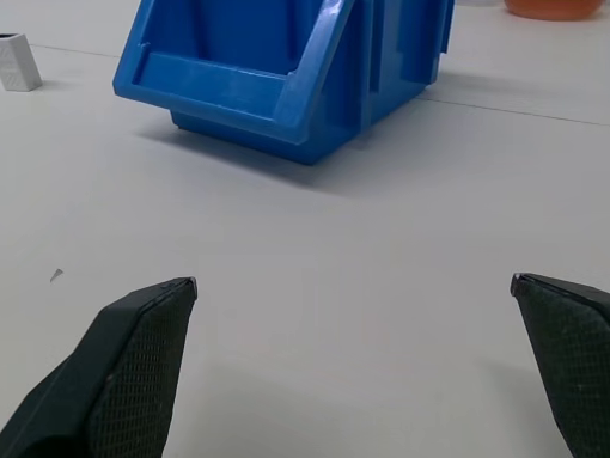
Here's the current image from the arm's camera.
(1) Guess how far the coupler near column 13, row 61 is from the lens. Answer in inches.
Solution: In this image, the depth of the coupler near column 13, row 61 is roughly 12.9 in.
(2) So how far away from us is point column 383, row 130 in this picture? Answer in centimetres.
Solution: Point column 383, row 130 sits 26.9 cm from the camera.
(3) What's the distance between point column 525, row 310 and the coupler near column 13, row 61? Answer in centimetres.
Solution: Straight-line distance, point column 525, row 310 to the coupler near column 13, row 61: 35.9 cm.
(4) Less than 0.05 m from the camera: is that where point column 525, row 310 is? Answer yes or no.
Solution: No
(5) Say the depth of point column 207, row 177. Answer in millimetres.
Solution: The camera sees point column 207, row 177 at a depth of 231 mm.
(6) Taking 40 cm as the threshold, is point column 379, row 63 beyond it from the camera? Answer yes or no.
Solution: No
